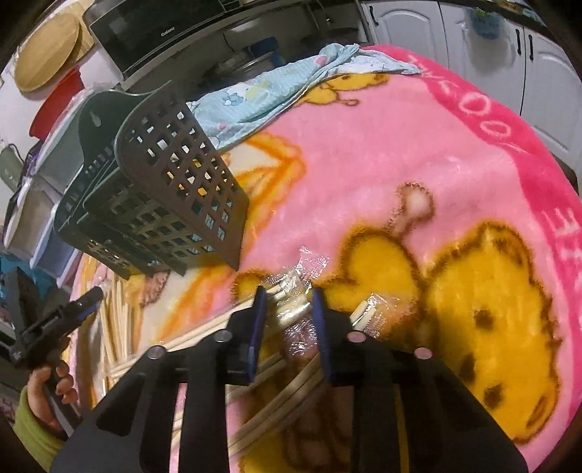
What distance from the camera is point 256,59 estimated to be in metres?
0.585

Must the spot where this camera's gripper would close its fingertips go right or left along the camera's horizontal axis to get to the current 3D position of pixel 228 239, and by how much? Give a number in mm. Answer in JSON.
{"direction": "left", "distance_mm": 43}

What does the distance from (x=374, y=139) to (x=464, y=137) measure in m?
0.086

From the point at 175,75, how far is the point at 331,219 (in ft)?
3.483

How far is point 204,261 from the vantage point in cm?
16.2

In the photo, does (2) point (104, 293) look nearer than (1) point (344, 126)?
No

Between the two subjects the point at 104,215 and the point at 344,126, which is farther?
the point at 344,126

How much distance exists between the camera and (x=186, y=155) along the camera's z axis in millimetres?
119

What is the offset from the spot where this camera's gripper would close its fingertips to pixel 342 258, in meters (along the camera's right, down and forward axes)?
(0.031, -0.025, 0.000)

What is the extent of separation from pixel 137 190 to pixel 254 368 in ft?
0.323

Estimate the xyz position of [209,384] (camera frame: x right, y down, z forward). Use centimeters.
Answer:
(-2.4, 4.4, 5.3)

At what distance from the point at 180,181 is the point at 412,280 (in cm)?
13.9

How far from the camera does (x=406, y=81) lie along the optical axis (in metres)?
0.201

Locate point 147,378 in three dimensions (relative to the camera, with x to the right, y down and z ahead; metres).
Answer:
(-0.047, 0.046, 0.052)

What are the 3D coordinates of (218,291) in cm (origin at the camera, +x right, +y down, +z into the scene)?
(-5.0, 3.7, 15.2)

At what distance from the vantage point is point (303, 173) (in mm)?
180

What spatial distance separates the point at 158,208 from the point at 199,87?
996 mm

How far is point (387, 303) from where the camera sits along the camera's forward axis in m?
0.106

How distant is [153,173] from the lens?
9.3cm

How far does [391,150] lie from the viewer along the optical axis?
157mm

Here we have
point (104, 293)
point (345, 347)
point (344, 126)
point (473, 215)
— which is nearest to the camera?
point (345, 347)

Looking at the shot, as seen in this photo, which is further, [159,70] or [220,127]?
[159,70]

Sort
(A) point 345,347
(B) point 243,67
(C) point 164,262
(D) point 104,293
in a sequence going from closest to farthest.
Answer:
(A) point 345,347, (C) point 164,262, (D) point 104,293, (B) point 243,67

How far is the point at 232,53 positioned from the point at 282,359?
1227 mm

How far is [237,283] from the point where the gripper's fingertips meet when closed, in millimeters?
41

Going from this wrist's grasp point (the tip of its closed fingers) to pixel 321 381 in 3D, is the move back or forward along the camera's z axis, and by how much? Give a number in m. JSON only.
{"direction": "back", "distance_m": 0.033}

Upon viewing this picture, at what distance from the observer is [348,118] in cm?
20.0
